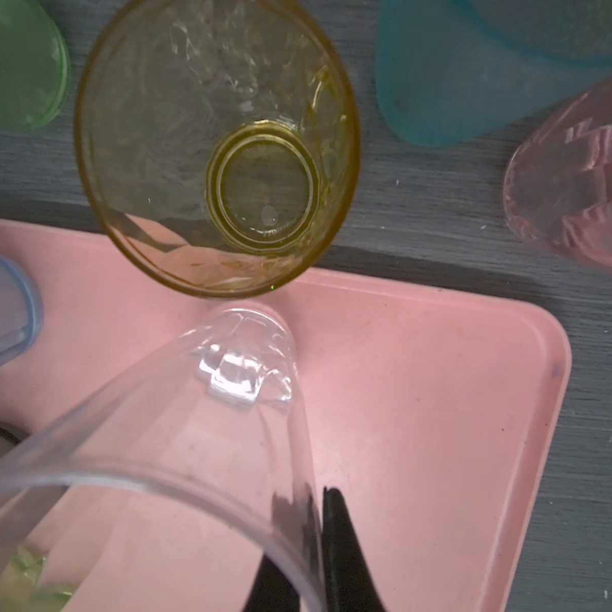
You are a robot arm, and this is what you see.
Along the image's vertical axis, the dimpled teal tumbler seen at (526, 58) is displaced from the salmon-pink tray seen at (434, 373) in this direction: up.
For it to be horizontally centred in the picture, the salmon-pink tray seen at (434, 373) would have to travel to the left.
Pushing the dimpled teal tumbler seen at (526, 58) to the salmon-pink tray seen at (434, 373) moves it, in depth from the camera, farther
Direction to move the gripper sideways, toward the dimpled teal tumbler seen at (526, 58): right.
